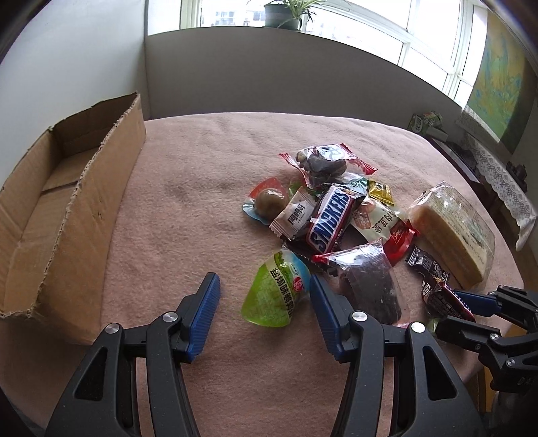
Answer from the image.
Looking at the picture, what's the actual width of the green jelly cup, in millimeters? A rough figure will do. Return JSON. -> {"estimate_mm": 26}
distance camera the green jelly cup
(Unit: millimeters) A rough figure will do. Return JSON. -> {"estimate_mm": 99}
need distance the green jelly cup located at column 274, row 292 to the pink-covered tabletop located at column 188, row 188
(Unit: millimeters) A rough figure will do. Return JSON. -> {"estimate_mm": 122}
